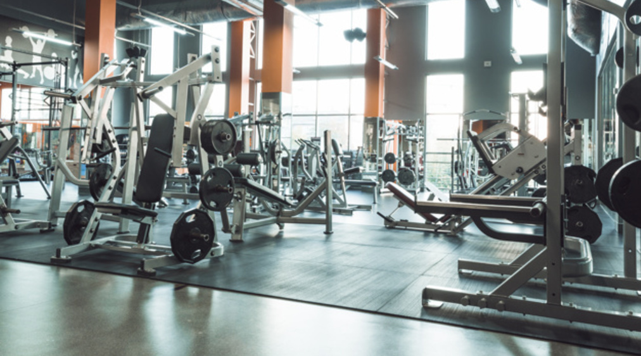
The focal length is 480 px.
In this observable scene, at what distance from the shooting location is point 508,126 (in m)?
4.11

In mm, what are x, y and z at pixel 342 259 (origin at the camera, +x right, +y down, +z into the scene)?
(162, 587, 3486)

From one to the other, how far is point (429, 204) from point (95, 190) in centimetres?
292

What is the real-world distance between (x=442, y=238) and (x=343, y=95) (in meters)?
10.0

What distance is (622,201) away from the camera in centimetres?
177

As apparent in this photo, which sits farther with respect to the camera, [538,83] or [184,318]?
[538,83]

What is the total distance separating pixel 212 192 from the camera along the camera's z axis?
318cm

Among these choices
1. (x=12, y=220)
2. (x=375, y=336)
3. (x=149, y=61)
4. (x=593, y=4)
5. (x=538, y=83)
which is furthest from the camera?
(x=149, y=61)

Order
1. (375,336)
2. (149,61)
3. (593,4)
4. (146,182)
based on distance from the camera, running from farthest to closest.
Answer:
(149,61), (146,182), (593,4), (375,336)

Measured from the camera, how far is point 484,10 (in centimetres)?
1280

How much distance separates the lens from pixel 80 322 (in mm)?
1998

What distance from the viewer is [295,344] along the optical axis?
180 centimetres

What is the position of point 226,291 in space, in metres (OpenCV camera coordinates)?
(-0.50, 0.60, 2.55)

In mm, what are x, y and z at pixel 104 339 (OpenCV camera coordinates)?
(-810, 604, 1812)

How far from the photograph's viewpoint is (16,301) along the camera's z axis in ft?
7.42

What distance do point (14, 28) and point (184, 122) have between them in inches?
488

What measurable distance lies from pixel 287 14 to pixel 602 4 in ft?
28.3

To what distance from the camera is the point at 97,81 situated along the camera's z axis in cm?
369

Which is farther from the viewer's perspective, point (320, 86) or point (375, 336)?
point (320, 86)

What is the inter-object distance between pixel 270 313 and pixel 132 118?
2.03m

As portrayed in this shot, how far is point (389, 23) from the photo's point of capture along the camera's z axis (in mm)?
13828

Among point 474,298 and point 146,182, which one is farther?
point 146,182

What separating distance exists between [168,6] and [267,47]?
3.52m
